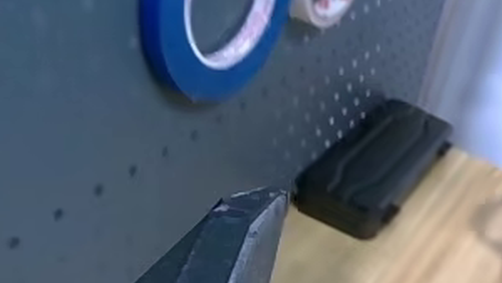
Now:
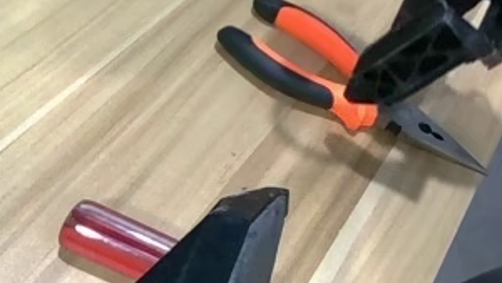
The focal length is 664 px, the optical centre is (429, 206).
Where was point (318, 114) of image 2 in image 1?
out of view
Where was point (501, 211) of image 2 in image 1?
out of view
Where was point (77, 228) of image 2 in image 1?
out of view
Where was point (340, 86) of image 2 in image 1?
out of view
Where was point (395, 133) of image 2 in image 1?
out of view
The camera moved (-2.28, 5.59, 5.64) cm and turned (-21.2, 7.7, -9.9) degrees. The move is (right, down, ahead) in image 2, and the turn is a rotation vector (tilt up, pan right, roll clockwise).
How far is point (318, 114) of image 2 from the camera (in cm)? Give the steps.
In image 1: out of view, so can't triangulate
Depth ≈ 35.0 cm
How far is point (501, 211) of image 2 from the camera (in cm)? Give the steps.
In image 1: out of view, so can't triangulate
Depth ≈ 123.1 cm
